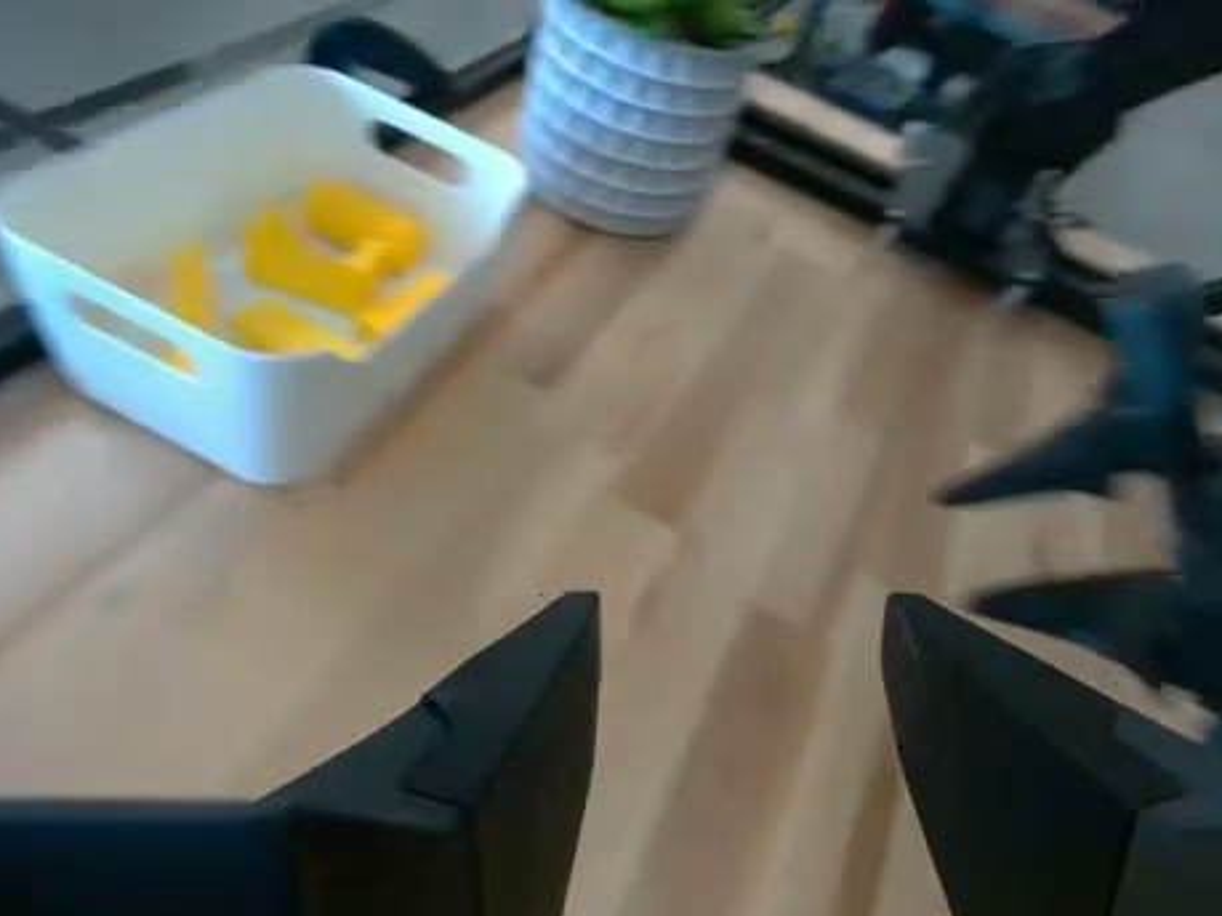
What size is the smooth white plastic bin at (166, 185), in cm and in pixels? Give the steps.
Physical span ≈ 22.2 cm
Opposite edges: (63, 369), (523, 172)
Apparent span = √((523 − 63)² + (369 − 172)²) = 500 px
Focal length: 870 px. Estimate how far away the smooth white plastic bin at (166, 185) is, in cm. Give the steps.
Distance from the camera = focal length × physical span / apparent span = 870 × 22.2 / 500 = 38.6 cm
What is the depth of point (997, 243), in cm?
66.9
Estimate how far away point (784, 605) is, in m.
0.403
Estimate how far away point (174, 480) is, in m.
0.354
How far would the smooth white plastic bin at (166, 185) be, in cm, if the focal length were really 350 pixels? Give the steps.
Distance from the camera = focal length × physical span / apparent span = 350 × 22.2 / 500 = 15.5 cm
